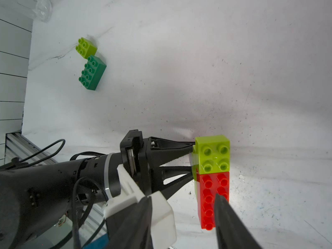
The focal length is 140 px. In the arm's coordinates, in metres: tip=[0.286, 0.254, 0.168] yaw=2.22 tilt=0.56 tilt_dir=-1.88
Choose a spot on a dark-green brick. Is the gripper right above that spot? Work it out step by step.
Dark-green brick: at (92, 72)
Where the gripper would land: (213, 154)
Offset right in the image ≈ -0.252 m
Offset up in the image ≈ 0.151 m
Image right, in the arm's axes = (cos(yaw), sin(yaw)) = (cos(2.22), sin(2.22)) = (-0.605, 0.797)
Image up, in the arm's axes = (-sin(yaw), cos(yaw)) = (-0.797, -0.605)
Move = offset right * image right + offset up * image up = -0.252 * (-0.605, 0.797) + 0.151 * (-0.797, -0.605) = (0.032, -0.292) m
New position = tip + move = (0.286, 0.254) + (0.032, -0.292) = (0.318, -0.038) m
Length of the move = sqrt(0.032^2 + (-0.292)^2) = 0.294 m
Lined up (within 0.02 m)? 0.294 >= 0.02, so no
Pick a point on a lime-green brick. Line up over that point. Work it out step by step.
Lime-green brick: at (86, 47)
Where the gripper would land: (213, 154)
Offset right in the image ≈ -0.268 m
Offset up in the image ≈ 0.202 m
Image right, in the arm's axes = (cos(yaw), sin(yaw)) = (cos(2.22), sin(2.22)) = (-0.605, 0.797)
Image up, in the arm's axes = (-sin(yaw), cos(yaw)) = (-0.797, -0.605)
Move = offset right * image right + offset up * image up = -0.268 * (-0.605, 0.797) + 0.202 * (-0.797, -0.605) = (0.001, -0.336) m
New position = tip + move = (0.286, 0.254) + (0.001, -0.336) = (0.287, -0.082) m
Length of the move = sqrt(0.001^2 + (-0.336)^2) = 0.336 m
Lined up to begin with (within 0.02 m)? 0.336 >= 0.02, so no
